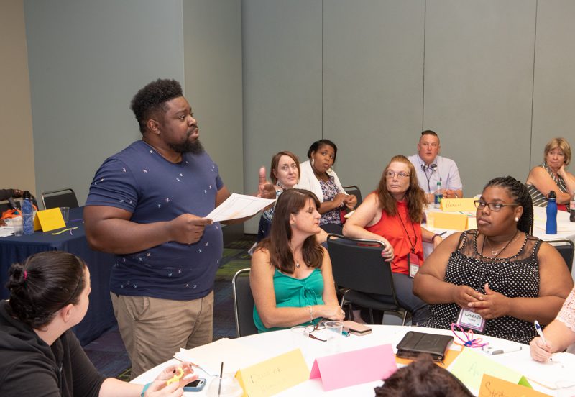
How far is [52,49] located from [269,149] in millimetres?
2952

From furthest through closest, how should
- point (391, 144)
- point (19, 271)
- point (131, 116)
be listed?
point (391, 144) → point (131, 116) → point (19, 271)

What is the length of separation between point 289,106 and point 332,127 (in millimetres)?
663

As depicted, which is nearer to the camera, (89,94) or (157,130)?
(157,130)

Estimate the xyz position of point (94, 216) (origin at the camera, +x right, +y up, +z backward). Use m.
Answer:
(-0.76, -0.07, -2.15)

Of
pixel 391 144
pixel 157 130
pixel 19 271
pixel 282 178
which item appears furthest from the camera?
pixel 391 144

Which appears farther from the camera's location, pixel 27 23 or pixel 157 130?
pixel 27 23

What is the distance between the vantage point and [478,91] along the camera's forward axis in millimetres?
6922

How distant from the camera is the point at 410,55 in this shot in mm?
7035

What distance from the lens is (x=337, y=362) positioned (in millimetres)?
1757

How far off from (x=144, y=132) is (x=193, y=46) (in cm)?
398

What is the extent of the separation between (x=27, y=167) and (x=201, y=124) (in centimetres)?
208

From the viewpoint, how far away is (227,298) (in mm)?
5195

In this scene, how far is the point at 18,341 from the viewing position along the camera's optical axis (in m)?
1.46

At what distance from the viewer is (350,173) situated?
24.4ft

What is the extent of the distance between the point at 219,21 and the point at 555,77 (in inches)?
164

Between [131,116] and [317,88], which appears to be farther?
[317,88]

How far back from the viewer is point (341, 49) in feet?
23.8

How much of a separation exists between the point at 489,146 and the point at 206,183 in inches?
213

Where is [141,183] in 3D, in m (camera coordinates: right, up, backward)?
(-0.59, 0.06, -2.21)

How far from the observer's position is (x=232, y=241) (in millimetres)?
7469

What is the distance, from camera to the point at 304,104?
7445mm

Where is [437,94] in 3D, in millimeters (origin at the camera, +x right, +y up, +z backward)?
(1924, 1333, -7031)
